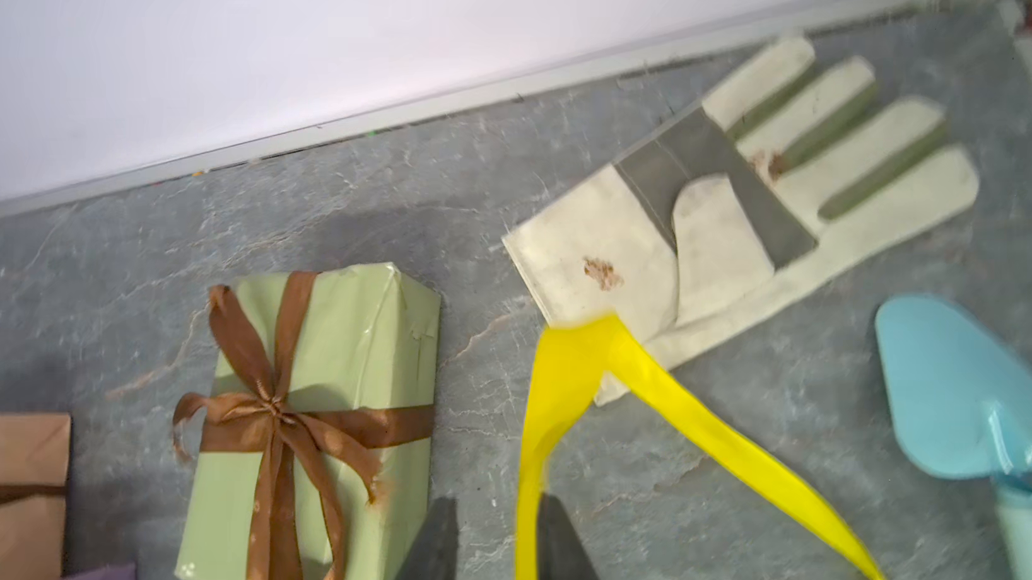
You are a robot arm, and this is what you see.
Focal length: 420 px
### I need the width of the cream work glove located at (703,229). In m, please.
Just about 0.139 meters.

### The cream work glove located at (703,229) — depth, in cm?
Roughly 27.3 centimeters.

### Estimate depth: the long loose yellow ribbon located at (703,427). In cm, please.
I'd estimate 25.1 centimeters.

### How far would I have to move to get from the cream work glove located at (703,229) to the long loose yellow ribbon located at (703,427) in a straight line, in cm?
~11.4 centimeters

